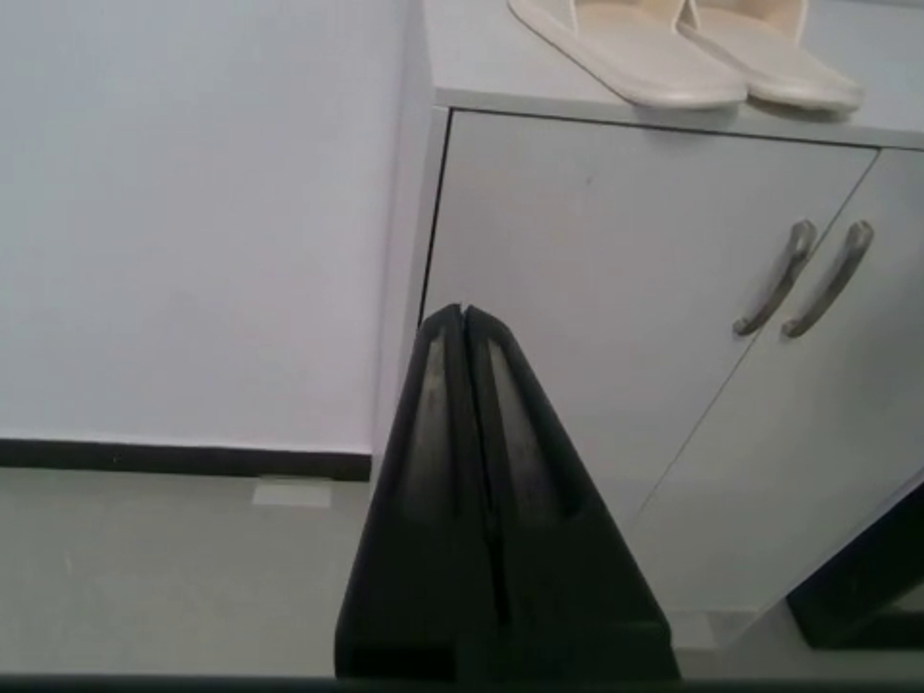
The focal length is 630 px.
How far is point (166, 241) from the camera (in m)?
0.727
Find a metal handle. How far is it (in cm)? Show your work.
Pixel: (861, 233)
Endpoints: (792, 338), (870, 226)
Size in the image = √((870 - 792)² + (338 - 226)²) = 136 px
Real size ≈ 9.3 cm
Distance = focal length × real size / size in the image = 630 × 9.3 / 136 = 43.1 cm
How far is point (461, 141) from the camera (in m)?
0.347
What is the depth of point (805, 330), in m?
0.454
